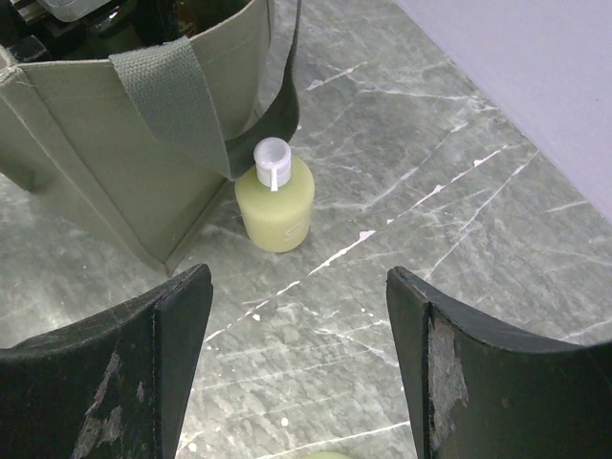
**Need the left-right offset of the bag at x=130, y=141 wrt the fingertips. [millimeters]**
Left: 120 mm.

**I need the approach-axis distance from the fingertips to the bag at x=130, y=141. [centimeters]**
Approximately 12.2 cm.

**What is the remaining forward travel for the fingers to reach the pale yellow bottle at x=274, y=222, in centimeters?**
Approximately 14.6 cm.

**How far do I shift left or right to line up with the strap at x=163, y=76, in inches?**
Left: 3.0 in.

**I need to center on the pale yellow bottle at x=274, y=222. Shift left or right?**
Left.

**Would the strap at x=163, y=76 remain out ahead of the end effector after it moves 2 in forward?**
Yes.

